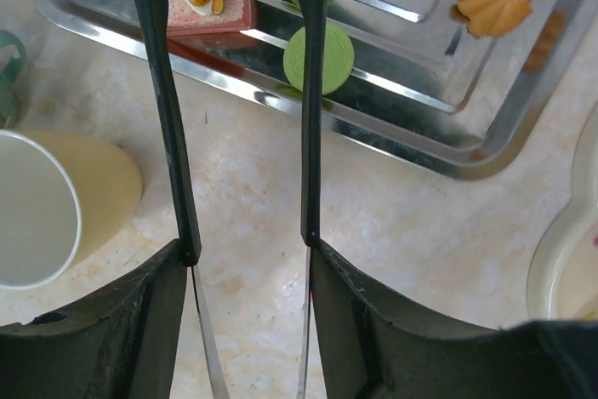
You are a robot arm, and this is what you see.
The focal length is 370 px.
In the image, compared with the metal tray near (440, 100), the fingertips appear lower.
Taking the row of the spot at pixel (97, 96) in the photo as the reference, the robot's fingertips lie below it.
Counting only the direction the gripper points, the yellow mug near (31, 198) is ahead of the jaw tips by 6.6 cm.
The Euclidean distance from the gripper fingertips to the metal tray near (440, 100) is 17.8 cm.
